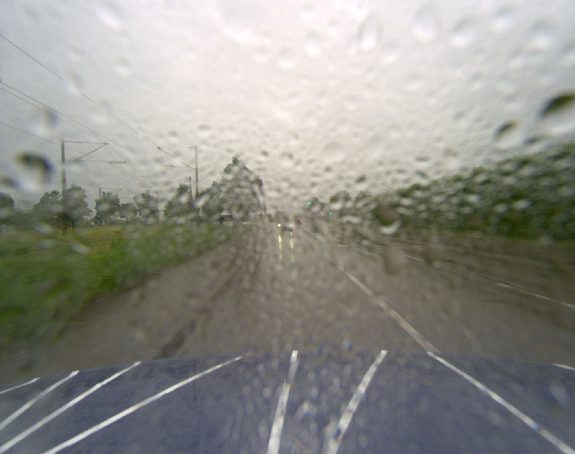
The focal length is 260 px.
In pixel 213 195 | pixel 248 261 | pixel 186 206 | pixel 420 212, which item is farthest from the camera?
pixel 186 206

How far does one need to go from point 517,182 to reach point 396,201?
13091mm

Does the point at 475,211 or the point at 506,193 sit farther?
the point at 475,211

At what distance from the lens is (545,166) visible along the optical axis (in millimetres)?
10251

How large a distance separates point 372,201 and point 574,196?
898 inches

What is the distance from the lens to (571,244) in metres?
9.68

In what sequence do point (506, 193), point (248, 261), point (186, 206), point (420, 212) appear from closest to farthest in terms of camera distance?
point (248, 261)
point (506, 193)
point (420, 212)
point (186, 206)

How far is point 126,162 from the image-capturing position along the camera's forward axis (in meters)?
20.1

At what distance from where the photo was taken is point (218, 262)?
30.5 ft

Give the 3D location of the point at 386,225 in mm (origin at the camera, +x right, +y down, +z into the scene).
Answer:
(10872, -176, 28460)

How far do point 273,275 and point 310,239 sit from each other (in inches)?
436

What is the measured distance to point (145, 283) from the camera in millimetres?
6484

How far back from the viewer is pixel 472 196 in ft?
47.6

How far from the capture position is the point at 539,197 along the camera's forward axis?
34.2 ft

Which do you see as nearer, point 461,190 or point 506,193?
point 506,193

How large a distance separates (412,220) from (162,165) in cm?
2087

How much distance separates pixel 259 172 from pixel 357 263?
18284 millimetres

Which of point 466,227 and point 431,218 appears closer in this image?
point 466,227

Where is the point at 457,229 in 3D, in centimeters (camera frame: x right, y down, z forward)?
(1089, 15, 1649)

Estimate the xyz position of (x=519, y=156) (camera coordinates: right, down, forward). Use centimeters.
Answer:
(1132, -344, 1236)

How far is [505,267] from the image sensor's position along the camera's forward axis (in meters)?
12.7

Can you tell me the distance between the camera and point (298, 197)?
6175 cm

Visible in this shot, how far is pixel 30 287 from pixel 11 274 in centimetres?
74
